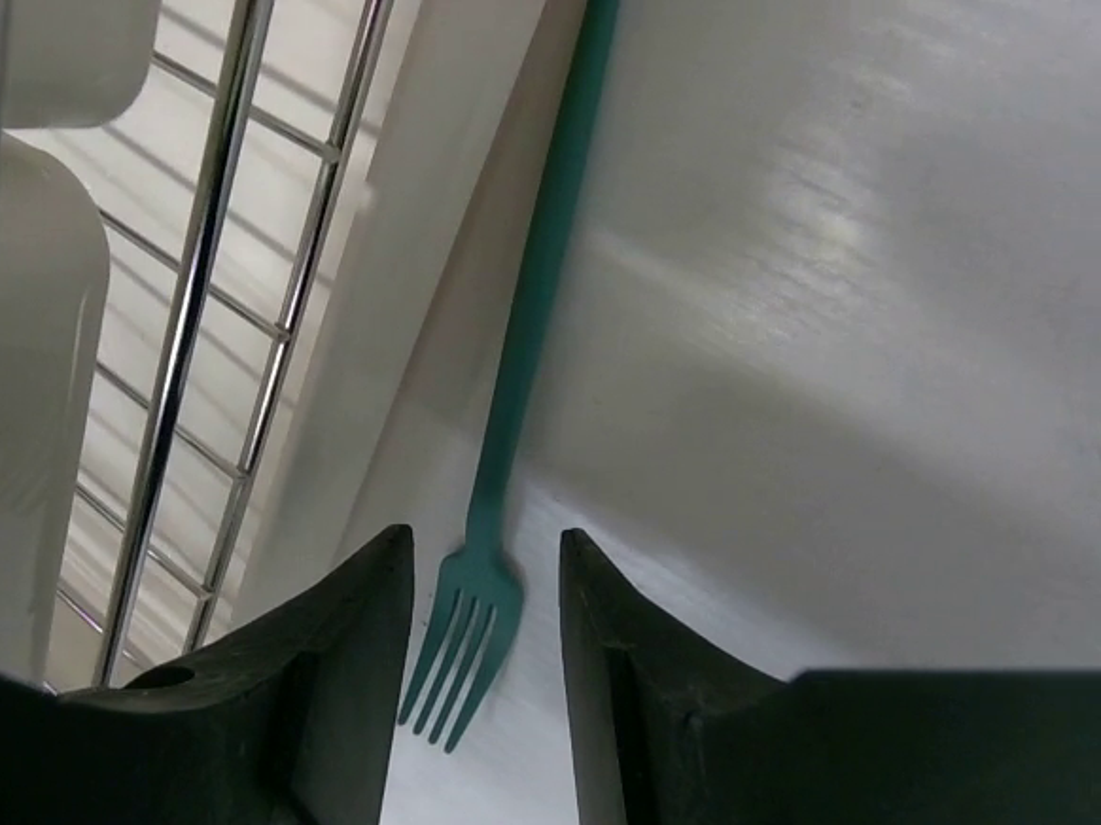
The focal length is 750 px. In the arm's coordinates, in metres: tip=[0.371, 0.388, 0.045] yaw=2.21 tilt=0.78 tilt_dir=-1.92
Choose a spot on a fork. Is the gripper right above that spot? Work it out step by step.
Fork: pixel (481, 595)
Where the gripper would land: (538, 510)
Error right in the image: about -0.015 m
Error up in the image: about -0.024 m
Image right, in the arm's axes = (cos(yaw), sin(yaw)) = (cos(2.21), sin(2.21)) = (-0.597, 0.803)
Image up, in the arm's axes = (-sin(yaw), cos(yaw)) = (-0.803, -0.597)
Move = error right * image right + error up * image up = -0.015 * (-0.597, 0.803) + (-0.024) * (-0.803, -0.597) = (0.028, 0.002) m
New position = tip + move = (0.371, 0.388) + (0.028, 0.002) = (0.399, 0.390) m
Distance to move = sqrt(0.028^2 + 0.002^2) = 0.028 m
Lined up (within 0.02 m)? 0.028 >= 0.02, so no
